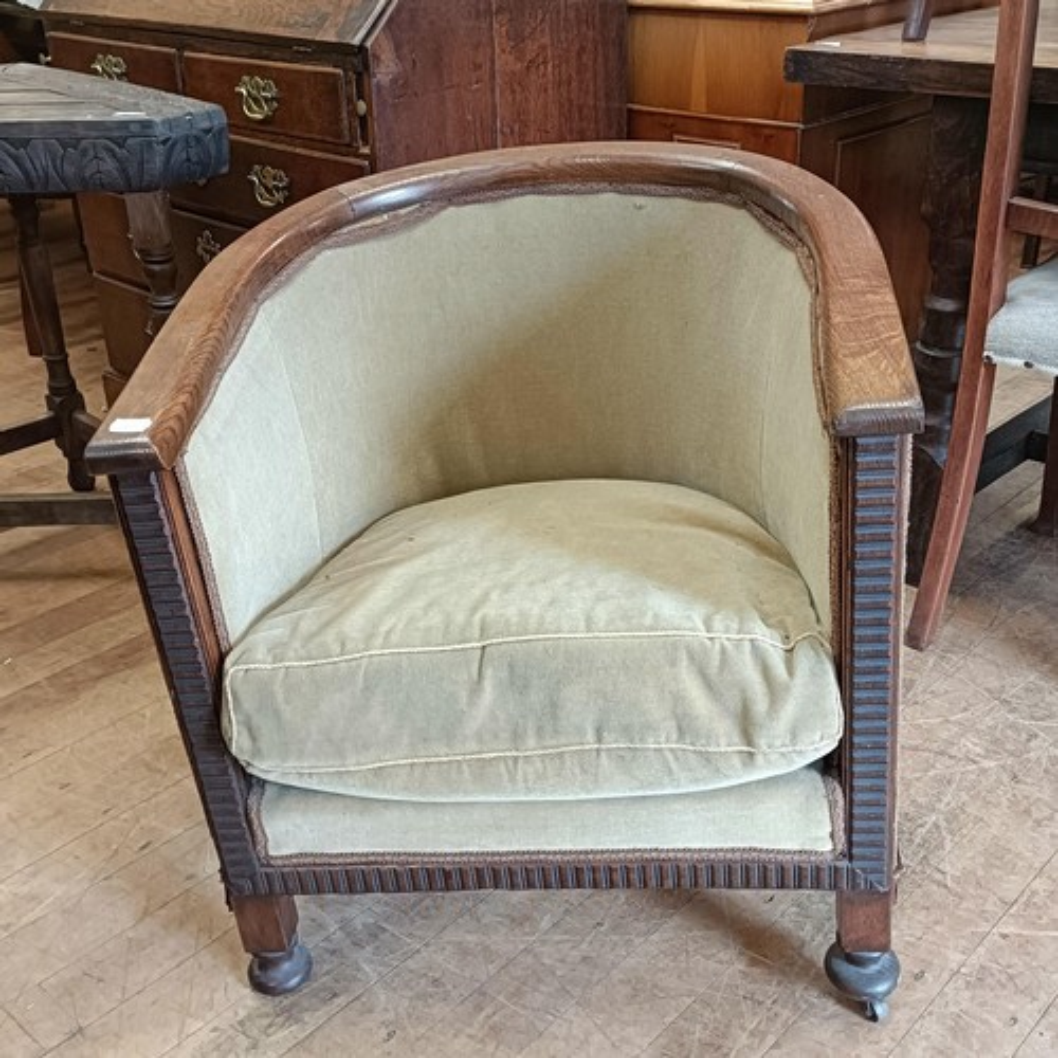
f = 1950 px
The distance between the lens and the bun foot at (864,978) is 1.7 meters.
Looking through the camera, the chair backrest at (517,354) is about 1.9 meters away.
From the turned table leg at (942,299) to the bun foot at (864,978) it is 0.8 meters.
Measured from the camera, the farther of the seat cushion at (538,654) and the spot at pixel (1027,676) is the spot at pixel (1027,676).
